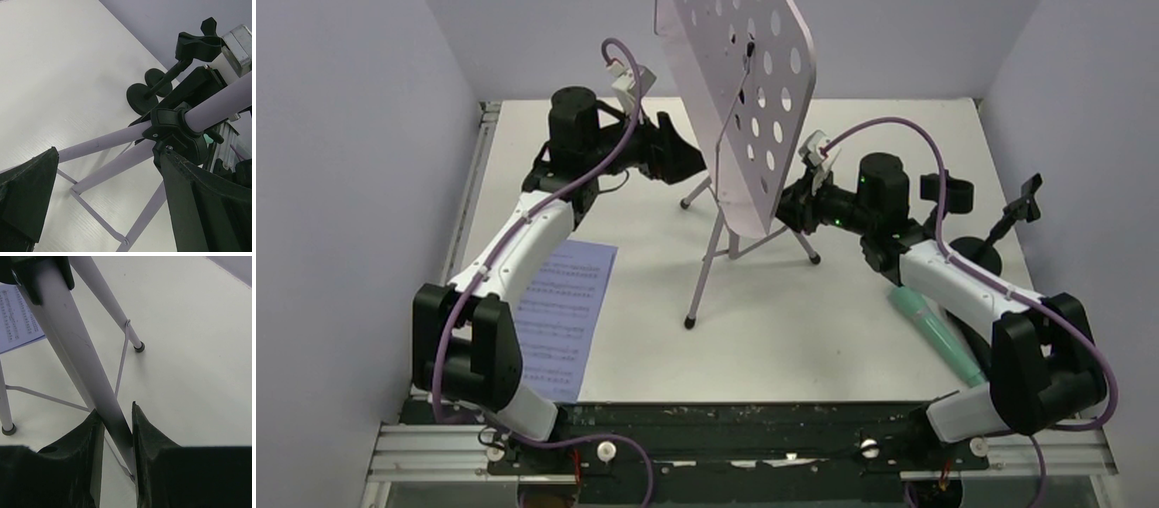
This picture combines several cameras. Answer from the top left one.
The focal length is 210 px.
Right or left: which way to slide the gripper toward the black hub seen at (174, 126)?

Right

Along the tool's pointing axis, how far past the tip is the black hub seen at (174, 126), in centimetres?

About 2.7 centimetres

